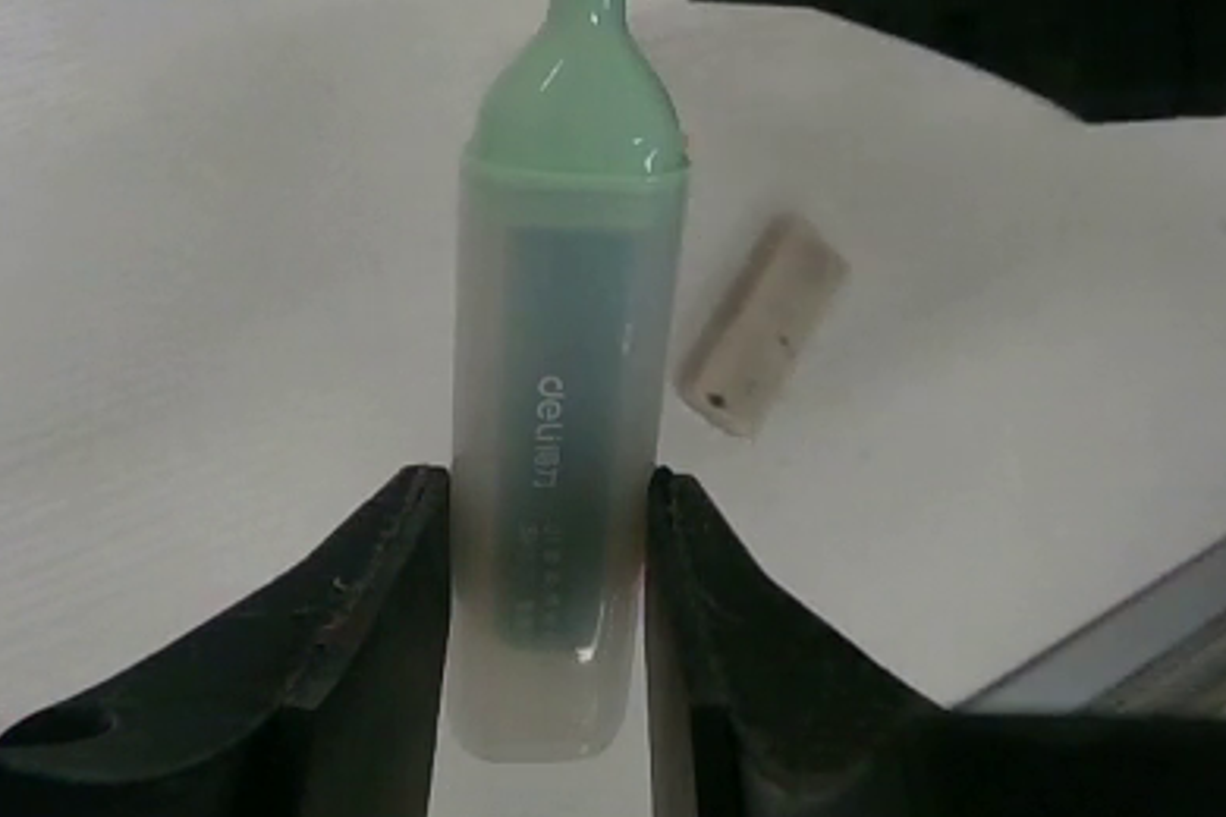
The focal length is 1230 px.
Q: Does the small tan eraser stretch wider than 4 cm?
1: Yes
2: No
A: 2
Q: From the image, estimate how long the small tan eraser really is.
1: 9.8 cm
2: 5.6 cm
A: 2
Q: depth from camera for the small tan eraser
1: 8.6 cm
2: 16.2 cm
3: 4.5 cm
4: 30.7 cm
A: 4
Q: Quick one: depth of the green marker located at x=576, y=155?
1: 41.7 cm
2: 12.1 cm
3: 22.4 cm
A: 2
